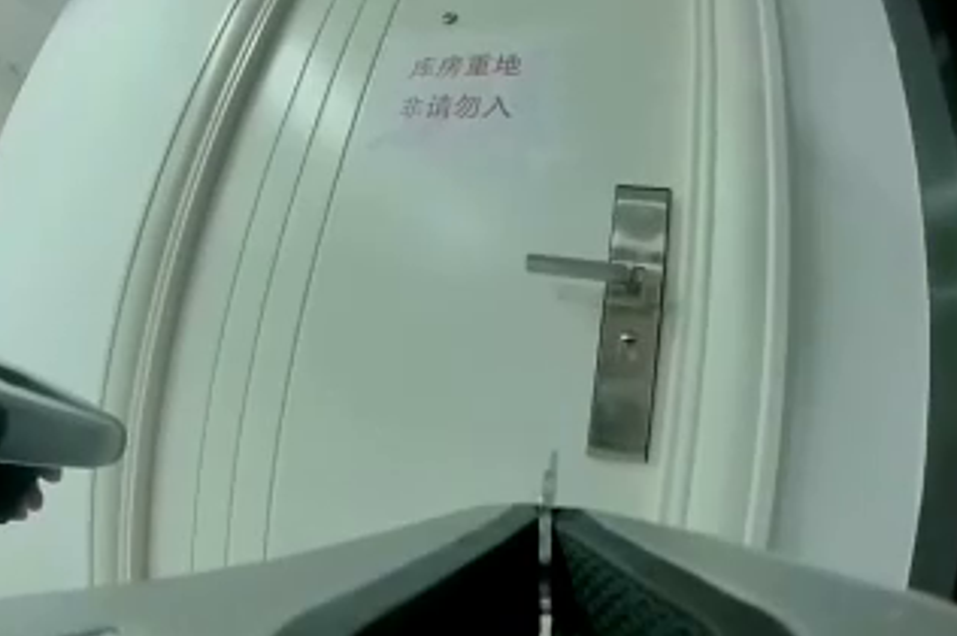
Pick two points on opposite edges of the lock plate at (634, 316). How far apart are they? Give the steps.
Physical size ≈ 33.0 cm
Edges: (617, 459), (645, 188)
Size in the image = √((645 − 617)² + (459 − 188)²) = 272 px
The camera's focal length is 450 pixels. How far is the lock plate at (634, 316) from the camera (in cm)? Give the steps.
Depth = focal length × physical size / size in the image = 450 × 33.0 / 272 = 54.6 cm
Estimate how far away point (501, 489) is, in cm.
51.0
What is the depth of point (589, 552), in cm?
8.9
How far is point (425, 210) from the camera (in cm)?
62.4
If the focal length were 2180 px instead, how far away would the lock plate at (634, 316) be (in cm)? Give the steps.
Depth = focal length × physical size / size in the image = 2180 × 33.0 / 272 = 264.5 cm
